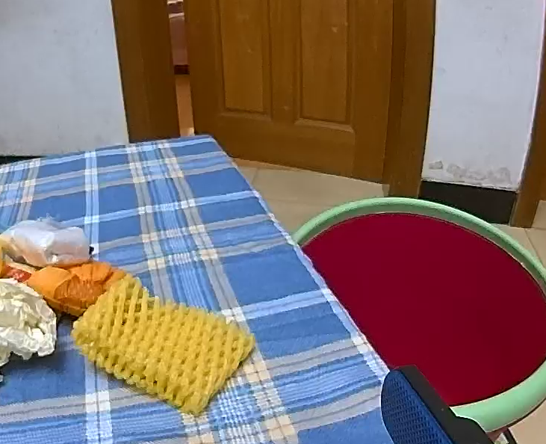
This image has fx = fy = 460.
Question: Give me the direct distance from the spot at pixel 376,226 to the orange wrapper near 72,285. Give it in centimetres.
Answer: 28.4

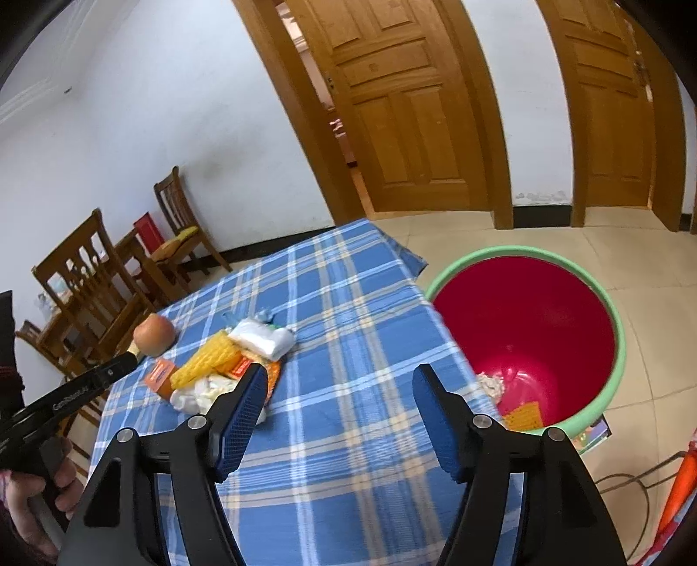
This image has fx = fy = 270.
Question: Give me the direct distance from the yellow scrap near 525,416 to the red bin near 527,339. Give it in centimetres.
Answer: 12.7

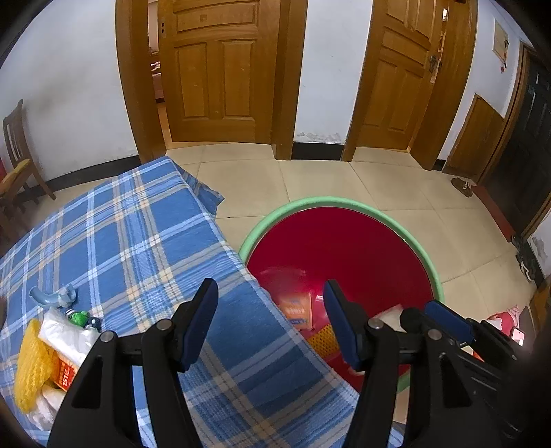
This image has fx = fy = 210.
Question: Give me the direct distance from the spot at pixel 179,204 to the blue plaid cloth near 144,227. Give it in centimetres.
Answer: 5.0

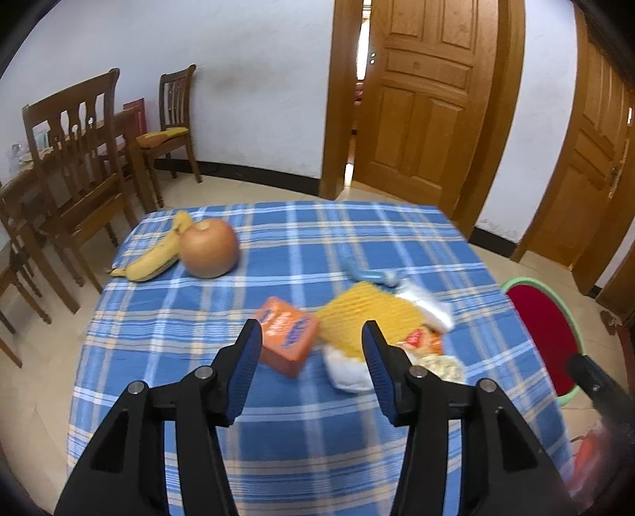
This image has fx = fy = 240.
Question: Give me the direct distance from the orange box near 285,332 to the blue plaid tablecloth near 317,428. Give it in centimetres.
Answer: 8.5

